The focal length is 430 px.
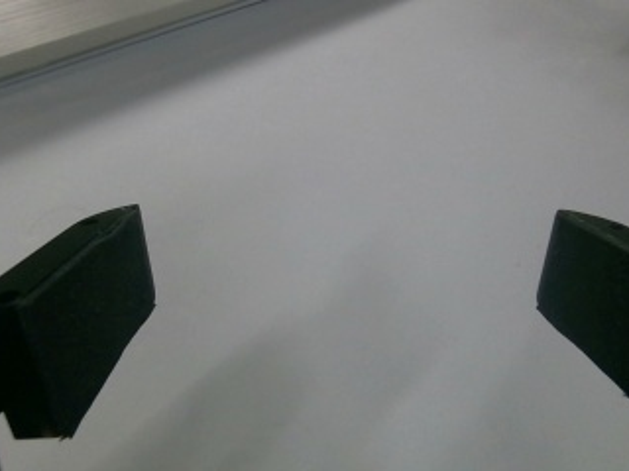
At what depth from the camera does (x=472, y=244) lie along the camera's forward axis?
0.185m

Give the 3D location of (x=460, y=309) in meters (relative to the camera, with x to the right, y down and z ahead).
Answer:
(0.057, 0.029, 0.166)

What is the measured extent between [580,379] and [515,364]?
0.081 feet

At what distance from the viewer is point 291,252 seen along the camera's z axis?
16.9 centimetres

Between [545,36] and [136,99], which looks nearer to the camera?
[136,99]

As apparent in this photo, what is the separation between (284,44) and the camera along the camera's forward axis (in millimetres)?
249

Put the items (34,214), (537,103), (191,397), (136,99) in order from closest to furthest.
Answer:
1. (191,397)
2. (34,214)
3. (136,99)
4. (537,103)

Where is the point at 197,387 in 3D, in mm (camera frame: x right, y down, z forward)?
(-37, 48, 134)

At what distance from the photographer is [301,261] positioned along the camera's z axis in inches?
6.56

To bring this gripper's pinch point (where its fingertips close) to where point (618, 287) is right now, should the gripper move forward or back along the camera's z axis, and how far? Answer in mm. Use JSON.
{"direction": "back", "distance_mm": 39}

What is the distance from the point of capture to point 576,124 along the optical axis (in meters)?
0.247

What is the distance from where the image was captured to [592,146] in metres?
0.238

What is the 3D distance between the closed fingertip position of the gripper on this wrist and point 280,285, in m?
0.054

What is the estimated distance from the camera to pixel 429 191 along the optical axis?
0.198 meters

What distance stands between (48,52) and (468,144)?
0.211m

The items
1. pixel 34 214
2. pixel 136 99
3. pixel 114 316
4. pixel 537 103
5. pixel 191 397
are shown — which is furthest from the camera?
pixel 537 103

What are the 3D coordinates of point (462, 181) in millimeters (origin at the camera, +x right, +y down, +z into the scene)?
(72, -26, 206)

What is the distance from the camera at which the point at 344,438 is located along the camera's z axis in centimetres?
13.2

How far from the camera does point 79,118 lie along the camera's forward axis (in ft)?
0.627

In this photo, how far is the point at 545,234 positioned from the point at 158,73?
0.205 meters

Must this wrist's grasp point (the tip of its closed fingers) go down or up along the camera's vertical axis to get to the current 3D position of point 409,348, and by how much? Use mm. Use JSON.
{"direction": "down", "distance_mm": 34}

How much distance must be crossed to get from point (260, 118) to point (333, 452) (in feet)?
0.497

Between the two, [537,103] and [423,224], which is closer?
[423,224]

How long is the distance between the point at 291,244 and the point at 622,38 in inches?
12.65

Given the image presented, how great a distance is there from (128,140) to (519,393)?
18.8 cm

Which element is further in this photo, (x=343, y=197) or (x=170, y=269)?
(x=343, y=197)

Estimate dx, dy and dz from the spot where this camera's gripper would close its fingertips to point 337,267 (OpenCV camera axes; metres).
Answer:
(-0.002, 0.006, 0.055)
